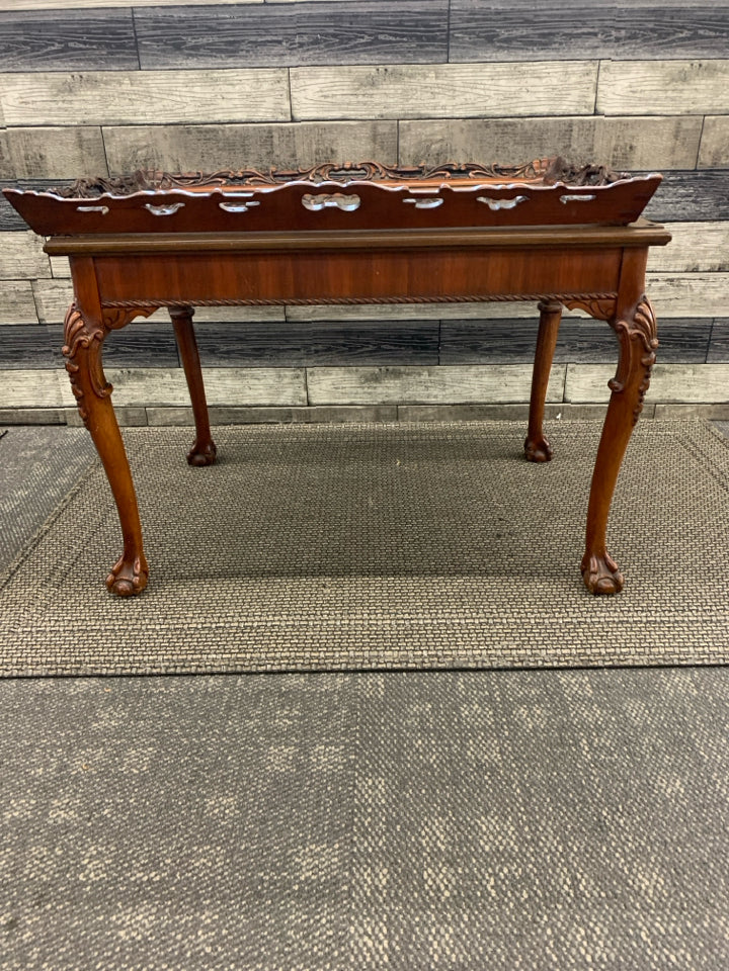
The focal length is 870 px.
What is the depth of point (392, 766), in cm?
90.8
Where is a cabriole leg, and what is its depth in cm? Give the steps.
Pixel: (619, 438)
Opposite edges: (592, 592), (643, 296)
Size in the image = sqrt((643 - 592)^2 + (592 - 296)^2) = 300 px
Real size ≈ 37.7 cm
Depth = focal length * real size / size in the image = 870 * 37.7 / 300 = 109.3 cm
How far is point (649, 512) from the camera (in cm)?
133.6
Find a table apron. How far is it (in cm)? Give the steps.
Pixel: (354, 274)
Opposite edges: (71, 262), (618, 270)
Size in the image = sqrt((618 - 71)^2 + (270 - 262)^2) = 547 px
Real size ≈ 64.0 cm
Depth = focal length * real size / size in the image = 870 * 64.0 / 547 = 101.8 cm
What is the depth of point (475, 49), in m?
1.45
